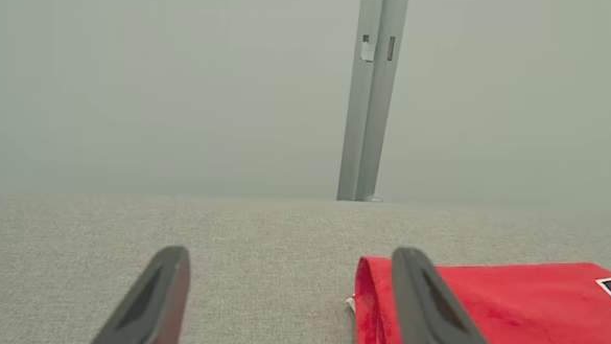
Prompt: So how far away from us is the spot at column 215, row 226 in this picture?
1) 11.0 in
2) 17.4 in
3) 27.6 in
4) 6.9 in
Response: 2)

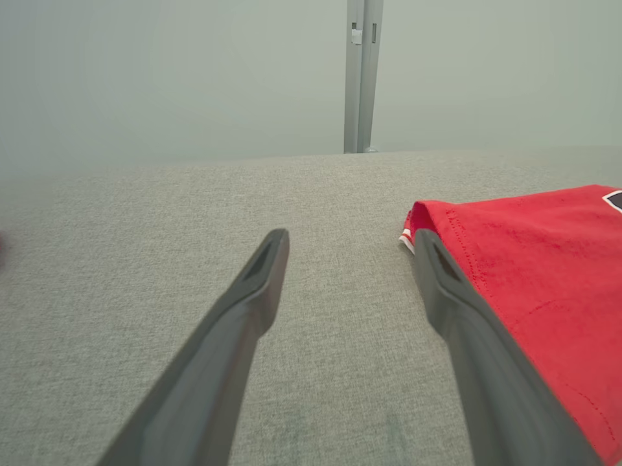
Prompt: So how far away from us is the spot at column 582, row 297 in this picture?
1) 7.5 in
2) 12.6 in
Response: 1)

